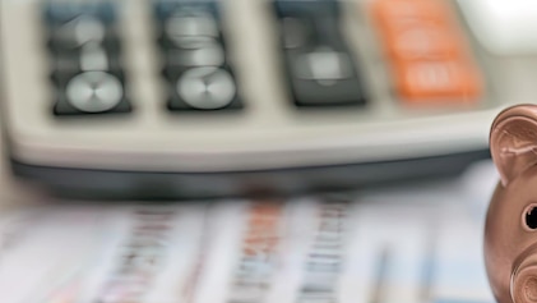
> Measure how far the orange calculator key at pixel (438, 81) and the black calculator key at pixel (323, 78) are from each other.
27 millimeters
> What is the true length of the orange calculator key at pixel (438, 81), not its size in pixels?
20 millimeters
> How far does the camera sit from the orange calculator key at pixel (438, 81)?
446 millimeters
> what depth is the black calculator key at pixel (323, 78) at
442 millimeters
